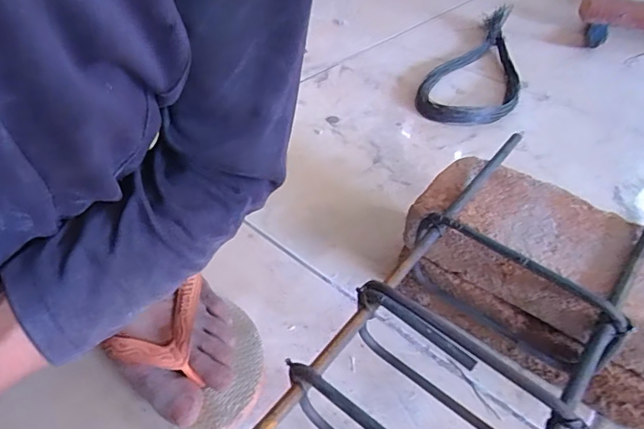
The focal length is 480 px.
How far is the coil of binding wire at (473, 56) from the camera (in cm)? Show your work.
Endpoints: (415, 100), (512, 7)
True size ≈ 21.9 cm
Size in the image = √((512 − 415)² + (100 − 7)²) = 134 px
Distance = focal length × true size ÷ size in the image = 480 × 21.9 ÷ 134 = 78.4 cm
